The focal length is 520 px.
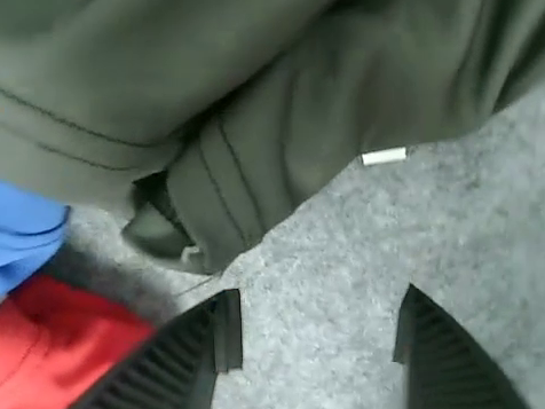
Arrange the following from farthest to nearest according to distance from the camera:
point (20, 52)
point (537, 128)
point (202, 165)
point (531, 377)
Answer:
point (531, 377) > point (537, 128) > point (202, 165) > point (20, 52)

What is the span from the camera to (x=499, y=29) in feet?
0.458

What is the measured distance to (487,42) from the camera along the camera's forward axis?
0.463 feet

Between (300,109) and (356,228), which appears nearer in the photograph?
(300,109)

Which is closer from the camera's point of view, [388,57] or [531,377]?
[388,57]

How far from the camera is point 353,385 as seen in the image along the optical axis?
195 millimetres

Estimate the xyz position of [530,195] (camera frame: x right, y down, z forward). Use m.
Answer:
(0.085, -0.003, 0.171)

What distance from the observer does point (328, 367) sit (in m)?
0.193

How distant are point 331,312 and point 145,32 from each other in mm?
115

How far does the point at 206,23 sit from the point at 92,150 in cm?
3.9

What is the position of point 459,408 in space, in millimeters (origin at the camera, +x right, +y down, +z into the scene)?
(31, 34, 87)

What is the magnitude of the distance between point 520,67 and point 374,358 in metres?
0.110

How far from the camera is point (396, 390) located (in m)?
0.195

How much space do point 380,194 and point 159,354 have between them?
3.78 inches

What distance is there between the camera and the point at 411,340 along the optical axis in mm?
108

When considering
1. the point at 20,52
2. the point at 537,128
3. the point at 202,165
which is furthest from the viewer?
the point at 537,128

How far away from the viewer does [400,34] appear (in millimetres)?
134

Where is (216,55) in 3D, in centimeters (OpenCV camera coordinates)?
(-1.3, -3.5, 12.3)

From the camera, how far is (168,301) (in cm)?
18.6

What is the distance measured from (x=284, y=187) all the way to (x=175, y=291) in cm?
6.6

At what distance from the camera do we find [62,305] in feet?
0.555

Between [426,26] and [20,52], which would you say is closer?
[20,52]

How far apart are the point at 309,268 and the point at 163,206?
0.217ft
